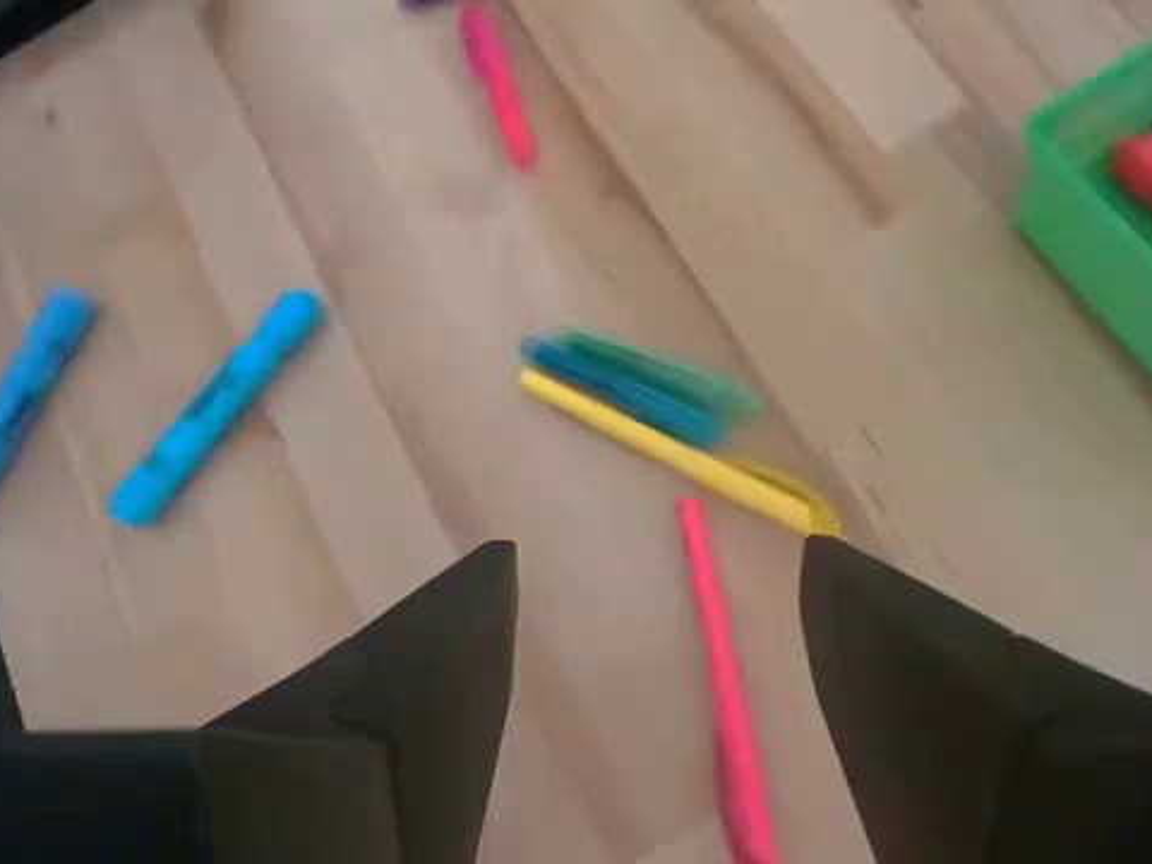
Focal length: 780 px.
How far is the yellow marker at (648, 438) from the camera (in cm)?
30.1
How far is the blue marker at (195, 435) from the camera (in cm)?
32.1
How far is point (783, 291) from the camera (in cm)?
31.2
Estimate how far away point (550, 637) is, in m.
0.295
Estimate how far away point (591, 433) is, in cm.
31.1
